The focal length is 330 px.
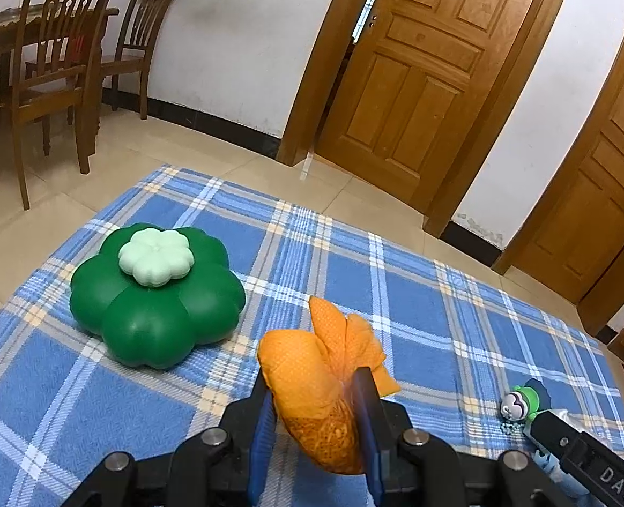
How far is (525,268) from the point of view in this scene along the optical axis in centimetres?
178.7

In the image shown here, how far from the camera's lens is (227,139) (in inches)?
71.97

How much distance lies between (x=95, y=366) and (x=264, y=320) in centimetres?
9.7

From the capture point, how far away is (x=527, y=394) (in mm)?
173

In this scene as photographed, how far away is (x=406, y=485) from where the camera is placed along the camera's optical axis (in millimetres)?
57

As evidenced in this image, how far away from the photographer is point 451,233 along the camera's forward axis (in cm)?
164.8

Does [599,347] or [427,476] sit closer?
[427,476]

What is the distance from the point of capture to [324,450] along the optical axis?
0.292ft

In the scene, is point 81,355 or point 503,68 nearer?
point 81,355

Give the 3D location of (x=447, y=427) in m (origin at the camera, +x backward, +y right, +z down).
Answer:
(-0.159, 0.079, 0.099)

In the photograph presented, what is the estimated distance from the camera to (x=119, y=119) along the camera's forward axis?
176.9 centimetres

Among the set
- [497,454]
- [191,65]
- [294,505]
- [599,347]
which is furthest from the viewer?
[191,65]

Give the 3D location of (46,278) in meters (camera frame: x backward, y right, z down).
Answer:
(-0.151, -0.161, 0.010)

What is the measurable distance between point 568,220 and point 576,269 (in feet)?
1.281

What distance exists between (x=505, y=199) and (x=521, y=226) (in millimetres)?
182

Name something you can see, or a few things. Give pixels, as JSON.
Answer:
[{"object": "crumpled orange mesh wrapper", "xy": [319, 381]}]

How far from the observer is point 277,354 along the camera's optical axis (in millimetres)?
102

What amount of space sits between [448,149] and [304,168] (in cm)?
80.9
